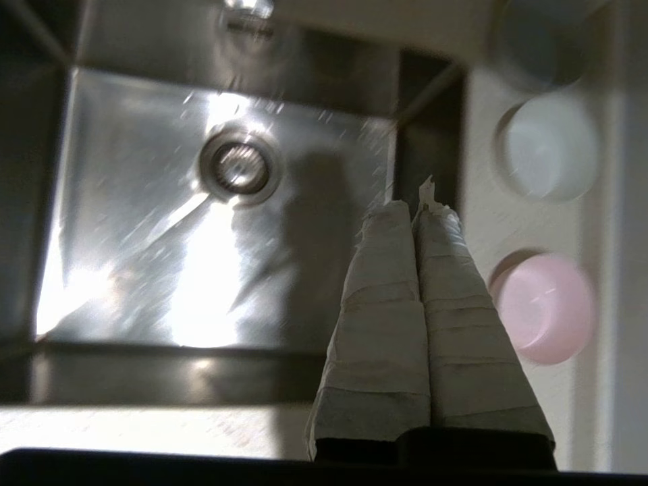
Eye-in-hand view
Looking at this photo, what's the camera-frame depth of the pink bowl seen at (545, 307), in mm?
466 millimeters.
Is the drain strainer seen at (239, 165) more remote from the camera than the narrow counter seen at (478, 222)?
Yep.
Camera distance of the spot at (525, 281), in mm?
465 millimeters.
